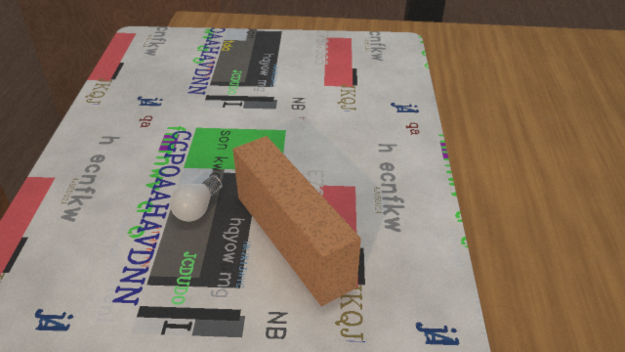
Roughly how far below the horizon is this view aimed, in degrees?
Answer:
42°
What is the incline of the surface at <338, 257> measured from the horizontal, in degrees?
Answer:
90°
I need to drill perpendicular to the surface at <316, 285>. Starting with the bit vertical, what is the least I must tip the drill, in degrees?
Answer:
90°
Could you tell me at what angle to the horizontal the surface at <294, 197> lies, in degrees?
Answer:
0°
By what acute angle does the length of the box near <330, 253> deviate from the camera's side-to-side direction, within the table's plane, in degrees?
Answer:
58°
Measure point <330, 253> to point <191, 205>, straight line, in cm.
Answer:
11.7 cm
